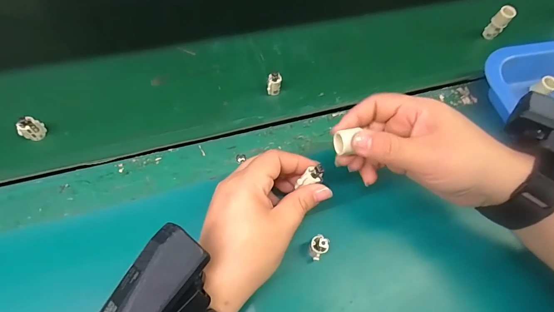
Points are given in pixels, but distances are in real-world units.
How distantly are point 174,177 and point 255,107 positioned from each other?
4.56 inches

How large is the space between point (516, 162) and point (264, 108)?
0.232 m

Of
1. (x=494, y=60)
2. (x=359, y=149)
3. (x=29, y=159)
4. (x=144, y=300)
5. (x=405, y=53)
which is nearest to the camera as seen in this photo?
(x=144, y=300)

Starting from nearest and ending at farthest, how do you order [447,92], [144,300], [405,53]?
[144,300], [447,92], [405,53]

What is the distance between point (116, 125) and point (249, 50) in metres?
0.178

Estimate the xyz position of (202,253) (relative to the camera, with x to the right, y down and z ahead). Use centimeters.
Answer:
(-4.4, 5.7, 19.1)

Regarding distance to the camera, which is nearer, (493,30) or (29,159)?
(29,159)

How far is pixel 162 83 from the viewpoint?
369 millimetres

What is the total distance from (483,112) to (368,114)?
8.05 inches

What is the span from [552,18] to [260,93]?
49.0 centimetres

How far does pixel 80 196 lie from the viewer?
291 mm

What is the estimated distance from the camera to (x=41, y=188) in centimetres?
29.1

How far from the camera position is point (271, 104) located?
363 mm

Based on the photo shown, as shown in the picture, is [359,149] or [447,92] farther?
[447,92]

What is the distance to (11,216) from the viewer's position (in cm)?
27.7

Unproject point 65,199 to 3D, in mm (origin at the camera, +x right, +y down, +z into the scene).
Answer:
(-187, 38, 287)

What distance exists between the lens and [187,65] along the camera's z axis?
384 mm

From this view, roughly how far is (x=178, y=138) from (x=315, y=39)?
8.75 inches

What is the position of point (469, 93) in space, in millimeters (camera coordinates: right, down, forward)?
(227, -73, 382)

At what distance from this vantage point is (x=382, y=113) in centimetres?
25.2

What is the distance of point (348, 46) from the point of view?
420mm

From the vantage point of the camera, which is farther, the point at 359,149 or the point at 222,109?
the point at 222,109

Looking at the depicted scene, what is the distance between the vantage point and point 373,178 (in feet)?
0.880
